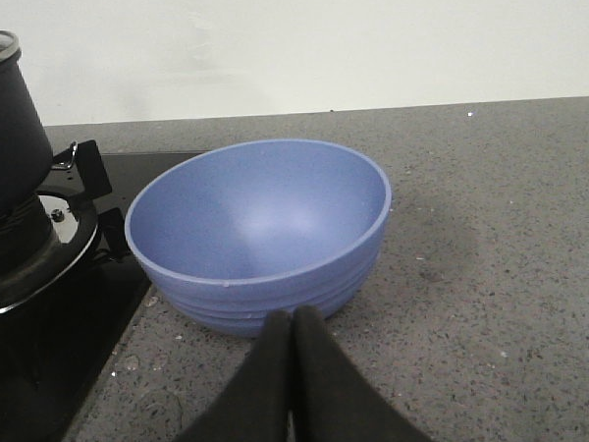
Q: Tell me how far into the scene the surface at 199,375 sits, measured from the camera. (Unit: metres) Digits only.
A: 0.263
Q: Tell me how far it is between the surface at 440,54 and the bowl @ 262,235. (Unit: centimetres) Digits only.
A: 32.3
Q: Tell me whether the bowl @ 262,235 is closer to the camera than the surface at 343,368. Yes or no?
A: no
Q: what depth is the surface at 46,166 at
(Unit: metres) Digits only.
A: 0.340
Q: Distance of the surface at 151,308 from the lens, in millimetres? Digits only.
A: 312
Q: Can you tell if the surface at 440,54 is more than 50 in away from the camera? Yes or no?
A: no
